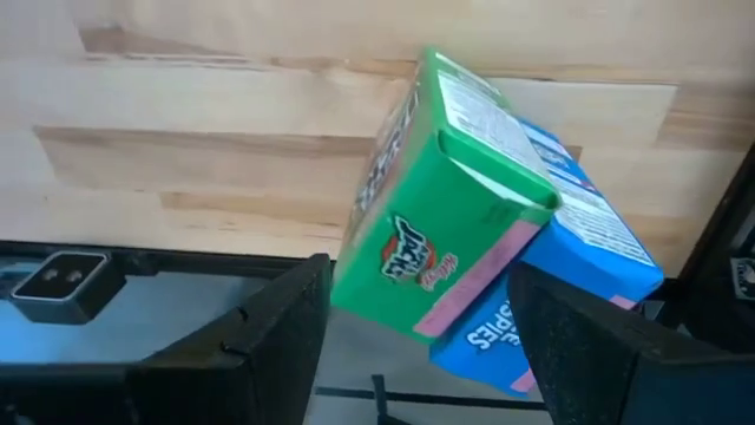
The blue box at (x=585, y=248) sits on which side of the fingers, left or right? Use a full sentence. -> Horizontally, the blue box at (x=585, y=248) is offset from the gripper to the right.
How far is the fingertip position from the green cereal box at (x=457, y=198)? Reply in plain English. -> Distance from the fingertips to the green cereal box at (x=457, y=198): 25 mm.
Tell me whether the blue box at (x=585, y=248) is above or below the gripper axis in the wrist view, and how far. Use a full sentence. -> From the hand camera's perspective, the blue box at (x=585, y=248) is offset from the gripper centerline by 9 mm up.
